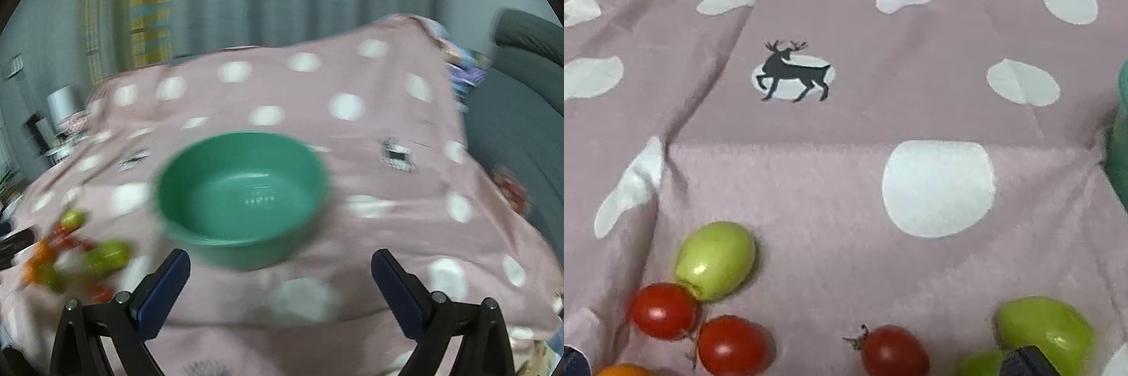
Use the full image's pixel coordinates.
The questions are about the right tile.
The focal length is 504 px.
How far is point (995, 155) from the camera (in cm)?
28.8
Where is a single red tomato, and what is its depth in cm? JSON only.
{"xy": [894, 353], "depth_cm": 20.7}
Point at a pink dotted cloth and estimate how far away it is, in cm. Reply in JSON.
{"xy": [883, 54], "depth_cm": 42.9}
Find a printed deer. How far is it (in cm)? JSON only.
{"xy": [792, 73], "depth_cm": 41.4}
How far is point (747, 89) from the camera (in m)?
0.395
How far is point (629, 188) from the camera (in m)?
0.275
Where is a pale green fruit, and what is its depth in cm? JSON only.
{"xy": [715, 260], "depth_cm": 24.3}
